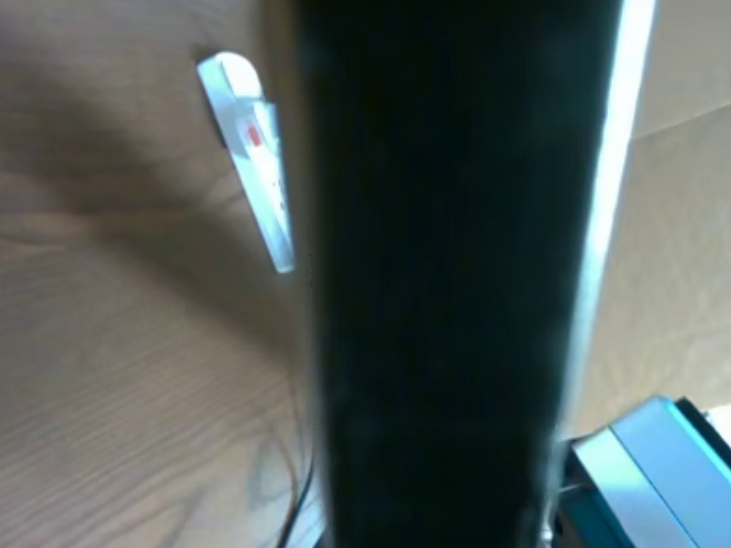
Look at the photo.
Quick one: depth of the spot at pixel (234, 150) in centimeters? 56.1 centimetres
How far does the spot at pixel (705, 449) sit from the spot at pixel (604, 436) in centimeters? 1.9 centimetres
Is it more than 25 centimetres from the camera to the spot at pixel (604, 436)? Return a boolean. false
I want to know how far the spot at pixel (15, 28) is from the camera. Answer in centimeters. 41.1 centimetres
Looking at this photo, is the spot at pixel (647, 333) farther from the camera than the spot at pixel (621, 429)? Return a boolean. true
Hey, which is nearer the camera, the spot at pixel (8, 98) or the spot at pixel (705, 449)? the spot at pixel (705, 449)
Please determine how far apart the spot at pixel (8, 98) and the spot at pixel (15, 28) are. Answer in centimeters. 5.5 centimetres
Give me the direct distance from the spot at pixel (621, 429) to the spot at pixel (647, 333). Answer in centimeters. 83.5 centimetres
